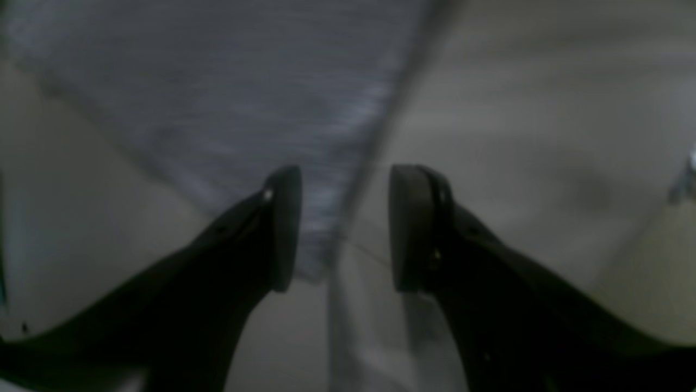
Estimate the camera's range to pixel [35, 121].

~27.6 centimetres.

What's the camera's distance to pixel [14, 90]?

~28.3 centimetres.

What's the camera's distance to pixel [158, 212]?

~22.2 centimetres.

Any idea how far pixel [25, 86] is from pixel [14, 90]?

~2.5 centimetres.

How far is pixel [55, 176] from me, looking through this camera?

~27.8 centimetres.

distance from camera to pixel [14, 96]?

~28.4 centimetres.

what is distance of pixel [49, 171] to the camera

~28.1 centimetres.

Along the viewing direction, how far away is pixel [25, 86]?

~27.3 centimetres.

